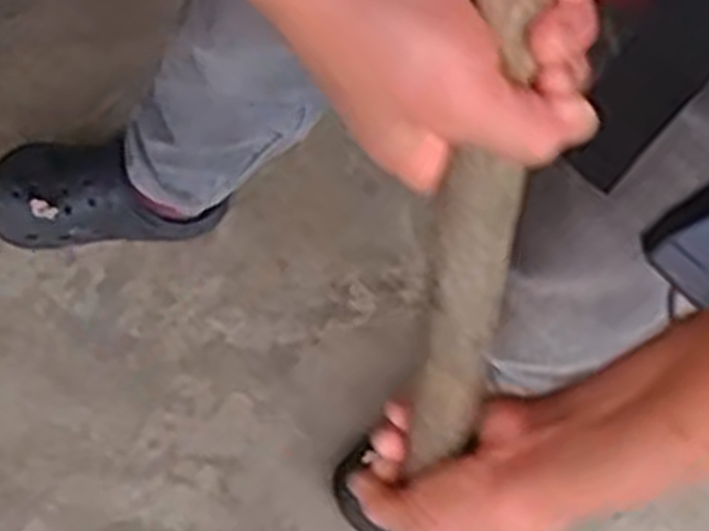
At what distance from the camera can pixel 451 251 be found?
43.3 centimetres

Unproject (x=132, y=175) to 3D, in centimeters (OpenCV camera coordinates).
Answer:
(-21.7, -8.9, 110.9)

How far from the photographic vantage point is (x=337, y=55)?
0.350m

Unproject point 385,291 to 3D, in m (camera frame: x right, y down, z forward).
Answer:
(0.030, 0.027, 1.215)

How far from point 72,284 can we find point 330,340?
0.279 meters

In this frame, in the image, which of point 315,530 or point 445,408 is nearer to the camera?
point 445,408

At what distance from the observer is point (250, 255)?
1226mm

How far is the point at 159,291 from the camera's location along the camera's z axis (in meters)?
1.200

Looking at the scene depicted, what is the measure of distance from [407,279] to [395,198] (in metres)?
0.106

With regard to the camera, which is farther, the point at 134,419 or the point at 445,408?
the point at 134,419

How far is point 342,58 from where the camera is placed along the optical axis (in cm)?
35.0

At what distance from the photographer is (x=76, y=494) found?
1.105 meters

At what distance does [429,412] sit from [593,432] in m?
0.067

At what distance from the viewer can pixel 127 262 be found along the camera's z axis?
120.5 centimetres

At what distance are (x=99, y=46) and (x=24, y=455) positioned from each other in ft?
1.559

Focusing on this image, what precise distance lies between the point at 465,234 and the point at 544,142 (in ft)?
0.204

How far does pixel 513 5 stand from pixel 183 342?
0.867 metres

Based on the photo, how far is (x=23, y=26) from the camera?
1291 millimetres

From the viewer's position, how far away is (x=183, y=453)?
1.135 meters

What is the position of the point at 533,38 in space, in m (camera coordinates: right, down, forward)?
(0.053, -0.068, 0.366)
